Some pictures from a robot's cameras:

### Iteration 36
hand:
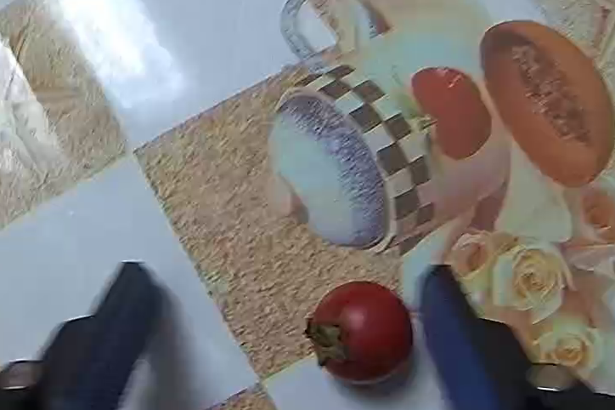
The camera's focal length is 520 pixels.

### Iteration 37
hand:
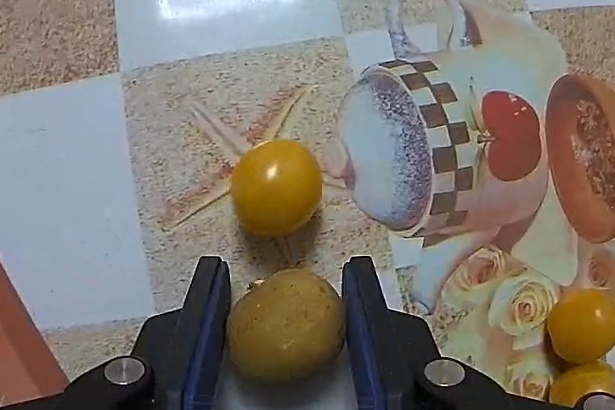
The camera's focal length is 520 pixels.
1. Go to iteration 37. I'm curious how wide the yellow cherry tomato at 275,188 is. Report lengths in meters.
0.022 m
